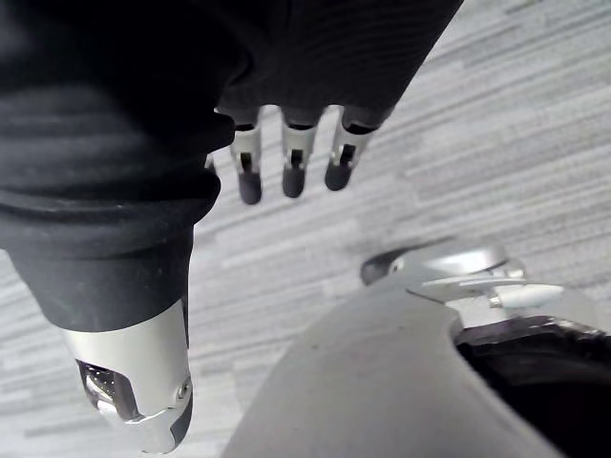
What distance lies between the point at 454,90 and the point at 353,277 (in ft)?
1.34

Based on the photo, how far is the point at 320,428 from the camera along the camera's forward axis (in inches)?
3.62

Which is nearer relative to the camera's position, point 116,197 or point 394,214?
point 116,197

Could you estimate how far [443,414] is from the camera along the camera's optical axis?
0.294 ft

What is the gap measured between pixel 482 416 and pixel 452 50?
26.70 inches

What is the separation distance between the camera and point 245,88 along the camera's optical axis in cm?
7.4

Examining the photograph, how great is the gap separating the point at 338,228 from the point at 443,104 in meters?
0.31

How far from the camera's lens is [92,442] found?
29.58 inches

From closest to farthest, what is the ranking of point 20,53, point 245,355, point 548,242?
1. point 20,53
2. point 548,242
3. point 245,355

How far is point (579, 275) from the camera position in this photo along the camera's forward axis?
475 mm

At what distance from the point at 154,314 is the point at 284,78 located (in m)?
0.07

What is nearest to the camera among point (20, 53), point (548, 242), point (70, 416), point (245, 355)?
point (20, 53)

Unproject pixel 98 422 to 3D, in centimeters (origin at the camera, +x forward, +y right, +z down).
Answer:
(74.8, -52.1, 47.6)

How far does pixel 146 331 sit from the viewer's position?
0.06 metres

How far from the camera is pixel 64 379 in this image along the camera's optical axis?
31.24 inches

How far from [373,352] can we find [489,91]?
623 mm

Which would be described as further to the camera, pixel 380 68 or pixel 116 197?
pixel 380 68

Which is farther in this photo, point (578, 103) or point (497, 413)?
point (578, 103)

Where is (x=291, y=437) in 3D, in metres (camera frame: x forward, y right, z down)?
(0.090, -0.002, 0.062)

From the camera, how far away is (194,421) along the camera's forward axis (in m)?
0.67

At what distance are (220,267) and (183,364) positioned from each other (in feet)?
2.01

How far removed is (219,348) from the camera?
0.66 m

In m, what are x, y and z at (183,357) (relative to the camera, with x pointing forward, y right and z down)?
(0.077, -0.030, 0.031)
